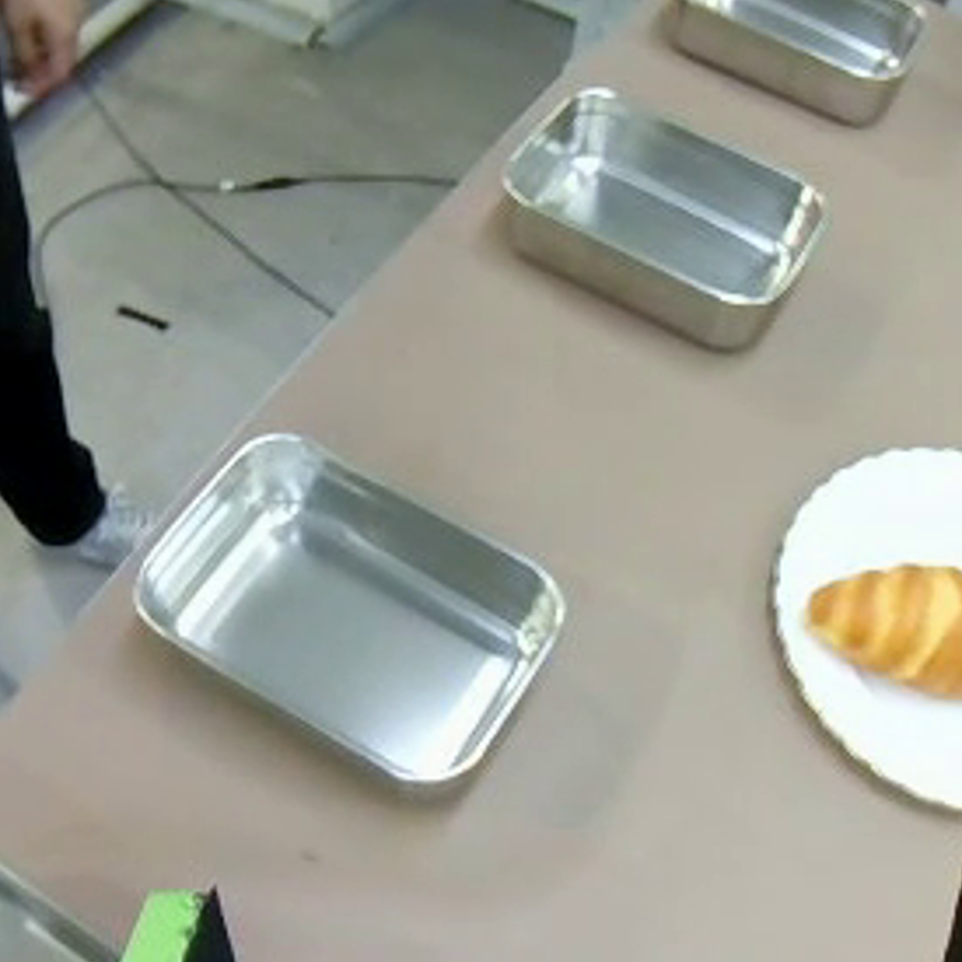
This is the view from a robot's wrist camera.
**Measuring sideways from the container at (694,236), which edge of the frame, right or left, could a ruler reach only in the longest distance?
1) left
2) right**
1

**After a quarter turn to the right, which edge would the container at (694,236) be closer to, the top or bottom?
1) top
2) bottom**
2

